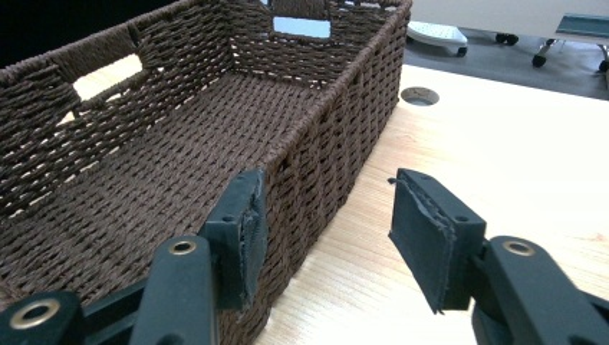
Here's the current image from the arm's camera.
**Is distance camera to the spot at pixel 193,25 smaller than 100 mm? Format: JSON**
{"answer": false}

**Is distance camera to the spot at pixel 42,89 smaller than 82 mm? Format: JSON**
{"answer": false}

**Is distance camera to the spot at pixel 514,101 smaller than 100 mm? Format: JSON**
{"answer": false}

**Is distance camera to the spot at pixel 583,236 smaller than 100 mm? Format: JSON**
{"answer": false}

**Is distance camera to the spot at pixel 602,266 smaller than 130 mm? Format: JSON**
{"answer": false}

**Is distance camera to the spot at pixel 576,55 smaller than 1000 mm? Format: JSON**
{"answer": false}

